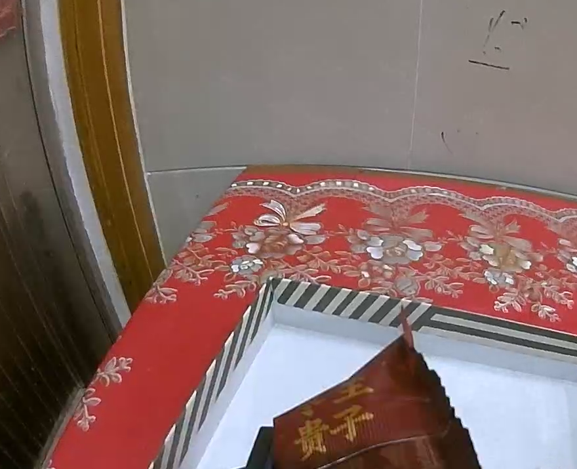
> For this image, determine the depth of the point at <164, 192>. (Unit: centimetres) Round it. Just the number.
58
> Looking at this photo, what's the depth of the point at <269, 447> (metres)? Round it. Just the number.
0.10
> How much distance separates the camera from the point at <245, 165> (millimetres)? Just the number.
546
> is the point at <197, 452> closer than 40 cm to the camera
yes
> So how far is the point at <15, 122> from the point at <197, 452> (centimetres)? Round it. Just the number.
40
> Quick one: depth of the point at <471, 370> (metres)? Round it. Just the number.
0.21
